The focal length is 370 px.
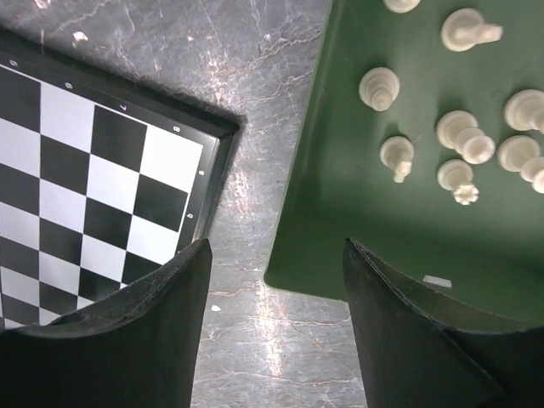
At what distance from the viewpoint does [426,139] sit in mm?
195

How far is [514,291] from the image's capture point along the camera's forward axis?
0.207 meters

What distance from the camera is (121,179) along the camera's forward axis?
22.5cm

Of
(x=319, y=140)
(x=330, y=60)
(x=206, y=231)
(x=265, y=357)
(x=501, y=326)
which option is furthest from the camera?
(x=265, y=357)

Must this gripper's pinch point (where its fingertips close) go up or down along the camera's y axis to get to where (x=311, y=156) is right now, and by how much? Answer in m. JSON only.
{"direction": "up", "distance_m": 0.045}

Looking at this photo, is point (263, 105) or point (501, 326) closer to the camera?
point (501, 326)

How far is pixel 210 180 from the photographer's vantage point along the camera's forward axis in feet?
0.706

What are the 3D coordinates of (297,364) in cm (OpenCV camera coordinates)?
(2.2, 13.3, 30.3)

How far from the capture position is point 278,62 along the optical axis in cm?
19.1

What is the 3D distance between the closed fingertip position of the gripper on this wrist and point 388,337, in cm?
7.0

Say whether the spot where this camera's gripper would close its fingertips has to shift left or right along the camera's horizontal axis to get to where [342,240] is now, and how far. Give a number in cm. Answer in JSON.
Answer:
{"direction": "right", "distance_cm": 4.0}

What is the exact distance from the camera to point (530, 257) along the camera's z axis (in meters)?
0.216

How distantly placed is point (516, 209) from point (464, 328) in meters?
0.180

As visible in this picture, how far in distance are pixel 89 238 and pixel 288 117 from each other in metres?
0.159

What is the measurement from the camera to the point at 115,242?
251 mm

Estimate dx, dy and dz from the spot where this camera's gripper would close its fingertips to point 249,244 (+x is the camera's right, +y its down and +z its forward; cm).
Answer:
(-1.7, 1.0, 10.2)

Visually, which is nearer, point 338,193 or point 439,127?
point 439,127

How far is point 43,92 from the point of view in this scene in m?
0.206

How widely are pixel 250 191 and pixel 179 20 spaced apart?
0.336 feet

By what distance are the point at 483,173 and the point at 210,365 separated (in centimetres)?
26.5

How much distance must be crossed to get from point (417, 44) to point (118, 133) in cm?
16.6

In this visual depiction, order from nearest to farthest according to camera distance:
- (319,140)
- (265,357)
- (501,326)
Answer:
(501,326) → (319,140) → (265,357)

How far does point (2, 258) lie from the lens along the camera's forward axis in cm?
27.8

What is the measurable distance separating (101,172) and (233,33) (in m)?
0.115

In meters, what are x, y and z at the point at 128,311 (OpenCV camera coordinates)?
(-0.031, 0.023, 0.079)

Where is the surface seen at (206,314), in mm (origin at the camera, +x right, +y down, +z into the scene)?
(-52, 89, 293)

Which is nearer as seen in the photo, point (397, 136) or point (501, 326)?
point (501, 326)
